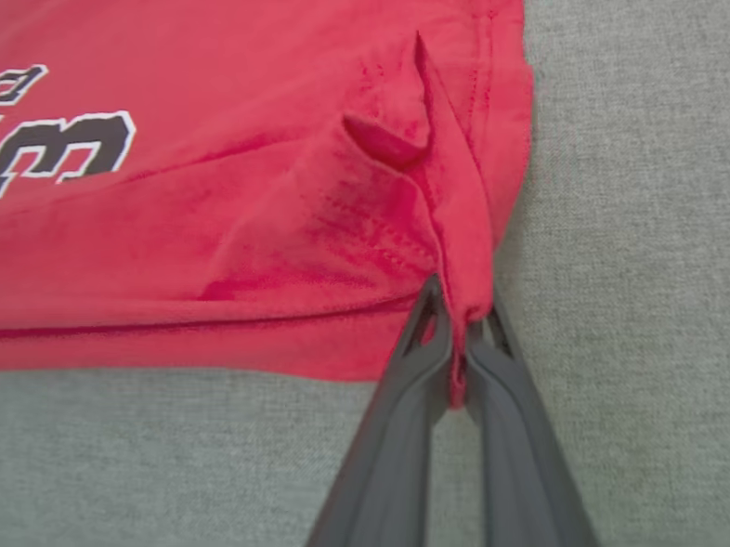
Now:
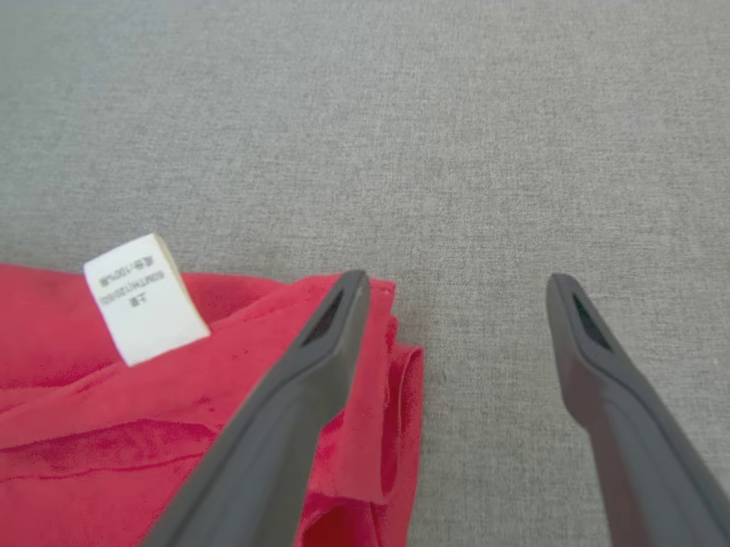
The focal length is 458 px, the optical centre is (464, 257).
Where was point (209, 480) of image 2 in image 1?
on the gripper
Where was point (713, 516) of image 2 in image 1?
on the gripper
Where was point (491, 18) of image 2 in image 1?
out of view
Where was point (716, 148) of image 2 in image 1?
out of view
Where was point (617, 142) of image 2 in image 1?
out of view
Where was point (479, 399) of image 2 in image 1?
[585, 85]
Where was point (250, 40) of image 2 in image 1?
out of view
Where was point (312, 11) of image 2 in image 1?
out of view
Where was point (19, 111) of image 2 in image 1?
out of view
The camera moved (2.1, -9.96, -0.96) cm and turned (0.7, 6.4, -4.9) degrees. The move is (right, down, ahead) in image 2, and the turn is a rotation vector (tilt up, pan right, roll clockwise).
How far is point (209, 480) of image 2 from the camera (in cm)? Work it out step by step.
Match in image 1: it moves with the camera, so can't triangulate
Estimated depth ≈ 6.1 cm
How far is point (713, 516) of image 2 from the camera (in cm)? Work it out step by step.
Match in image 1: it moves with the camera, so can't triangulate
Estimated depth ≈ 5.7 cm
